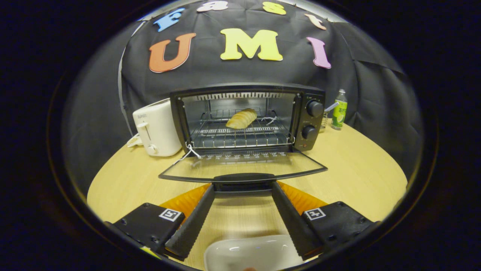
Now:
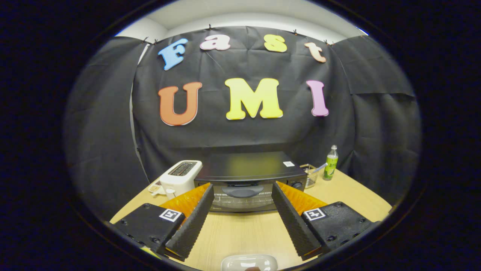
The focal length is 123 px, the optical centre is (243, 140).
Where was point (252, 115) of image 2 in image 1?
[249, 56]
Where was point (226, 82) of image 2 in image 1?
[222, 31]
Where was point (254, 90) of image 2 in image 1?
[251, 37]
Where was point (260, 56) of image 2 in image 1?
[259, 15]
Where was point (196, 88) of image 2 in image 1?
[189, 37]
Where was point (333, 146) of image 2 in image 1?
[341, 90]
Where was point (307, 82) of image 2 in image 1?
[308, 38]
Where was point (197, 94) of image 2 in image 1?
[190, 41]
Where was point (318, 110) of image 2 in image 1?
[320, 62]
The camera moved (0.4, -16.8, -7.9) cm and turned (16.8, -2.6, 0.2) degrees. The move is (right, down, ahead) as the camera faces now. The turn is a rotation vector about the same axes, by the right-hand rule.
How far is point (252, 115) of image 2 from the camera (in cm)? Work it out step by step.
Same point in image 1: (249, 56)
Lens distortion: too large to triangulate
Estimated depth ≈ 71.1 cm
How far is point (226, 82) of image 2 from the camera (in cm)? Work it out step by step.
Same point in image 1: (222, 31)
Lens distortion: too large to triangulate
Estimated depth ≈ 69.5 cm
